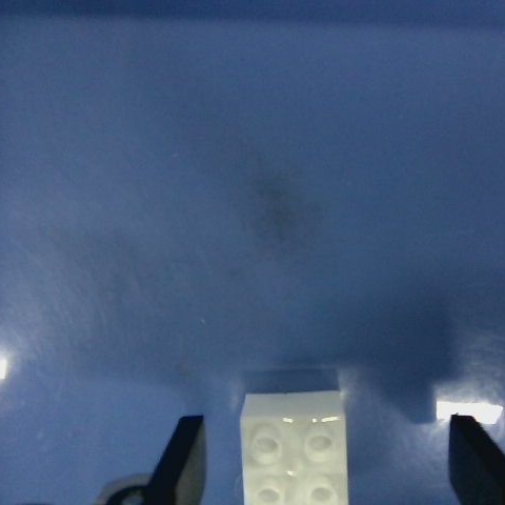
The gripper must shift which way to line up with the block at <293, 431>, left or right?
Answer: left
